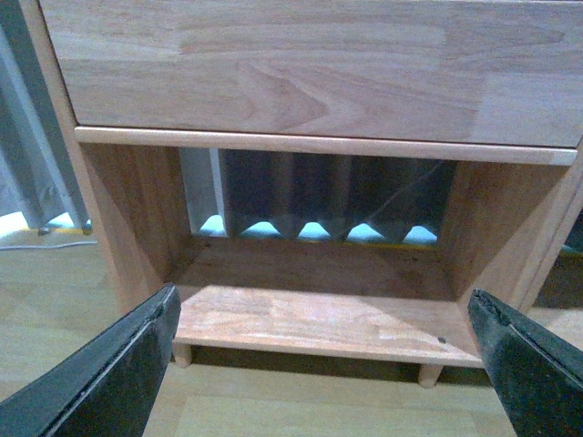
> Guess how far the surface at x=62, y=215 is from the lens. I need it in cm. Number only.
102.5
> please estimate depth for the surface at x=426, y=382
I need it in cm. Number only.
64.5
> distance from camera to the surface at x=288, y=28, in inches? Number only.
12.3
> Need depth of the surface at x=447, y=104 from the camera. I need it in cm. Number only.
33.6
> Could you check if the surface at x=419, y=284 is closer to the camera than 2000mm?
Yes
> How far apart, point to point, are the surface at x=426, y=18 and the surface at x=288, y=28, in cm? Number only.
11.6
